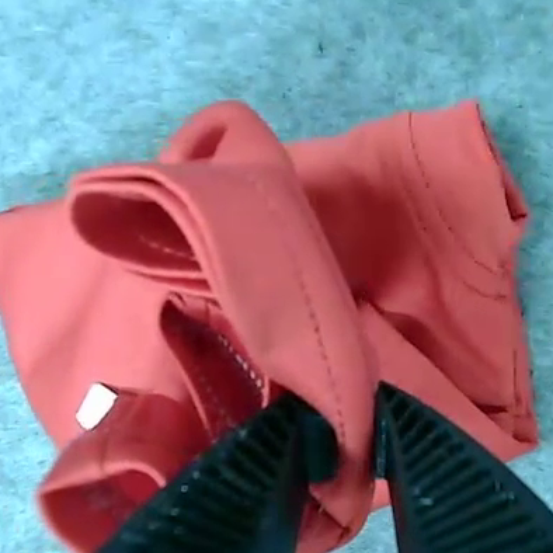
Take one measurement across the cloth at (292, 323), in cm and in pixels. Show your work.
Real size ≈ 17.2 cm
Edge pixels: (26, 393), (515, 265)
Apparent size = sqrt((515 - 26)^2 + (393 - 265)^2) = 505 px
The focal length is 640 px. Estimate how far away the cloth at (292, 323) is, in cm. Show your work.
Distance from the camera = focal length * real size / apparent size = 640 * 17.2 / 505 = 21.8 cm
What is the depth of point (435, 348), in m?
0.226
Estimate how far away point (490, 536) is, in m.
0.086
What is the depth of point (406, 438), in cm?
10.9
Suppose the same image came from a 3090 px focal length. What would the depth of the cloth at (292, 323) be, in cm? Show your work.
Distance from the camera = focal length * real size / apparent size = 3090 * 17.2 / 505 = 105.2 cm
